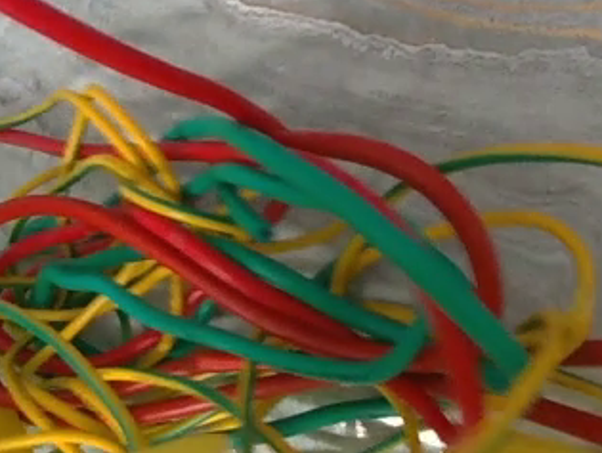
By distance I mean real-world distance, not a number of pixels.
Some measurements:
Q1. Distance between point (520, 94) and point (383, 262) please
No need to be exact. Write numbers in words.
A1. Thirty-one millimetres

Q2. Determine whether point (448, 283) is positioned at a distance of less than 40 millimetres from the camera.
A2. No

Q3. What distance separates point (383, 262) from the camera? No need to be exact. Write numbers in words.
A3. One hundred ten millimetres

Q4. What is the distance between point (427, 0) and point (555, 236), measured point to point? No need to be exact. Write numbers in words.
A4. Thirty-seven millimetres

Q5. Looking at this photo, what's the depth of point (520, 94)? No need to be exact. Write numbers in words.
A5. Ninety-seven millimetres

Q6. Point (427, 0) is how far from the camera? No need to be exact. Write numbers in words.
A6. One hundred two millimetres

